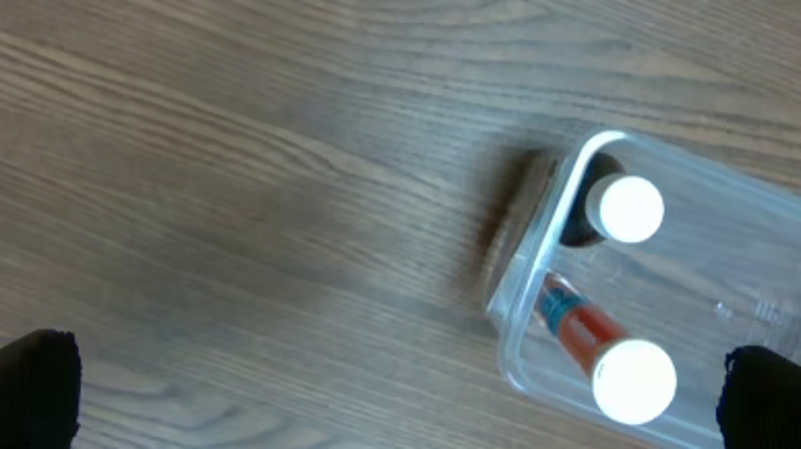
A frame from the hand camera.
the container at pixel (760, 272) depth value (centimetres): 42.3
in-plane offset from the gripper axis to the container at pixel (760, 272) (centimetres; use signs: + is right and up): +22.9, -19.4
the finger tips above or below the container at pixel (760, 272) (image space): below
